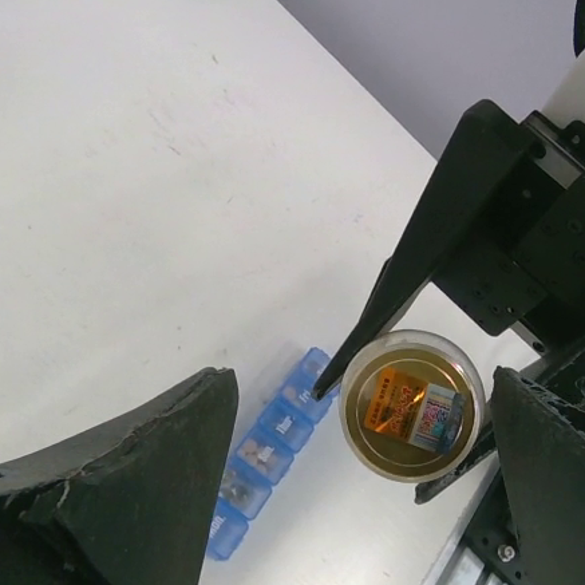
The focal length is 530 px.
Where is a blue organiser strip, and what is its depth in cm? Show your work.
Pixel: (260, 462)
Edge pixels: (243, 439), (288, 469)
Size in pixels = √((288 − 243)² + (469 − 439)²) = 54 px
True size ≈ 3.9 cm
Distance from the camera = focal length × true size / size in pixels = 530 × 3.9 / 54 = 38.3 cm
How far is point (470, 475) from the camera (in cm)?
46.9
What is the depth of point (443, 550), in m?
0.423
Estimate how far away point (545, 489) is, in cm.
10.1
